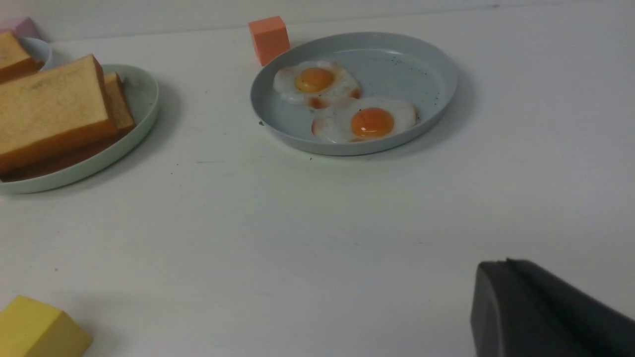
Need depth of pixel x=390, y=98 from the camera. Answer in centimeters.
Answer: About 40.5 centimeters from the camera.
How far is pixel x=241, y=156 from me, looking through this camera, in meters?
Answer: 0.382 meters from the camera.
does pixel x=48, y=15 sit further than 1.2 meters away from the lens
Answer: No
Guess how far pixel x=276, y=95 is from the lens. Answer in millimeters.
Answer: It's roughly 434 millimeters from the lens.
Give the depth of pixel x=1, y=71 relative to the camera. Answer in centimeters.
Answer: I'd estimate 47.7 centimeters.
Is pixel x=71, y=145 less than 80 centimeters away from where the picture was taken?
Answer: Yes
